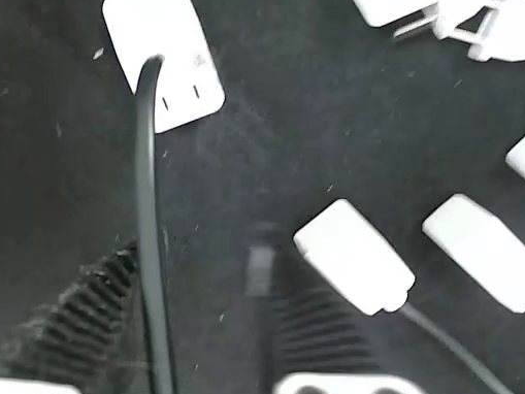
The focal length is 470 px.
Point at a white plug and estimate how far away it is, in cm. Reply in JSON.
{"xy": [150, 15], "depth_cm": 16.2}
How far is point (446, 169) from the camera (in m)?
0.20
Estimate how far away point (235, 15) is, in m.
0.17
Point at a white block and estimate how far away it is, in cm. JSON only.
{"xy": [470, 233], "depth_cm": 18.1}
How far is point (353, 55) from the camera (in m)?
0.18
